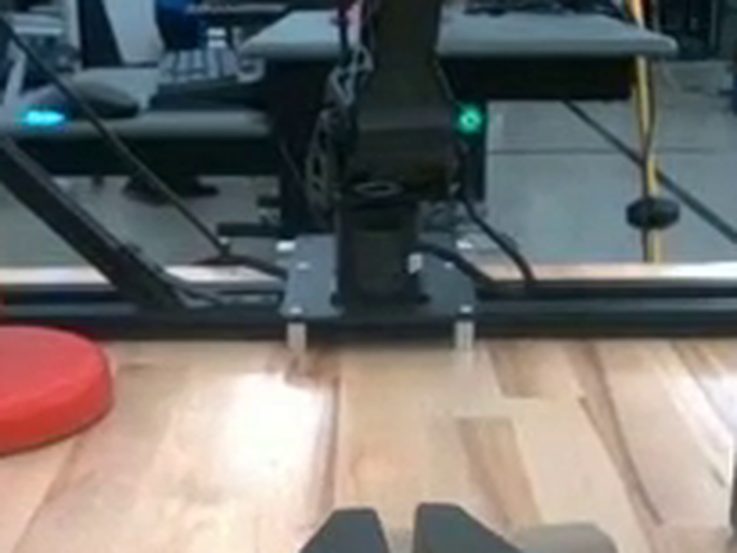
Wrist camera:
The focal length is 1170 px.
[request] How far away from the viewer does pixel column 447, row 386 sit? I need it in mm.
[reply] 684 millimetres
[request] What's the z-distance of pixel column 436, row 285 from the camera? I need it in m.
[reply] 0.787 metres
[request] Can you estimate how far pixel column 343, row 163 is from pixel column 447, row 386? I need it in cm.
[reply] 15.6 centimetres
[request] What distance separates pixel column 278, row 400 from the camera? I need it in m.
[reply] 0.665 metres
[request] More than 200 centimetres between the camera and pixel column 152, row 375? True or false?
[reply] false
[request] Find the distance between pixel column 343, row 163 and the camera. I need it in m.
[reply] 0.733 metres
